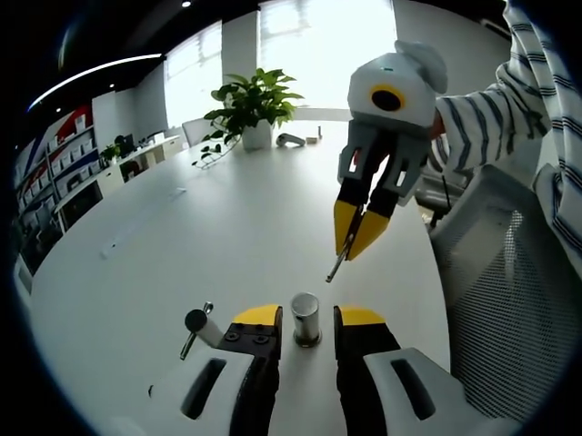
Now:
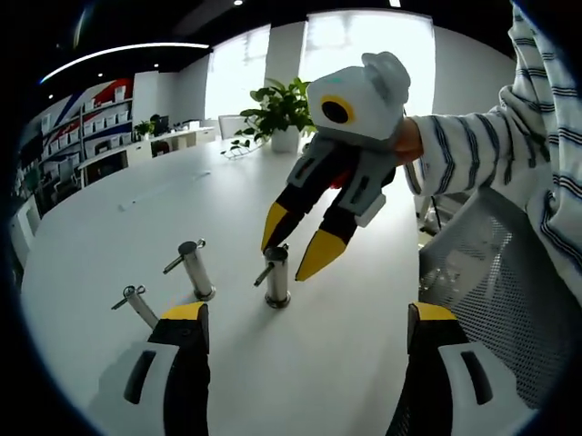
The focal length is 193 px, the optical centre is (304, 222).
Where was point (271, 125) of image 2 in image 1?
[240, 124]
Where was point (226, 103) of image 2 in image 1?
[188, 108]
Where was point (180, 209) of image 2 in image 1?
[164, 241]
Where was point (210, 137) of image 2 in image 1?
[177, 146]
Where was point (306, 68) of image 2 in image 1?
[264, 57]
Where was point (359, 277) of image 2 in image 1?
[379, 281]
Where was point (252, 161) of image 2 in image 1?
[226, 165]
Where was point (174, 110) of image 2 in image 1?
[136, 127]
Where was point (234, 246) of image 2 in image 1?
[236, 276]
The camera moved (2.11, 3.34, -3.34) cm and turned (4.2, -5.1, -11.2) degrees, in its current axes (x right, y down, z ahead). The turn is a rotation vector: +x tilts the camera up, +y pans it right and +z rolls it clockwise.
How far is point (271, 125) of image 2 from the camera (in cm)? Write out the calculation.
In image 1: (240, 124)
Lens distortion: too large to triangulate
Depth by eye ≈ 71.9 cm
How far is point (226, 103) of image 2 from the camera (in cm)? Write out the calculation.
In image 1: (188, 108)
Lens distortion: too large to triangulate
Depth by eye ≈ 300.3 cm
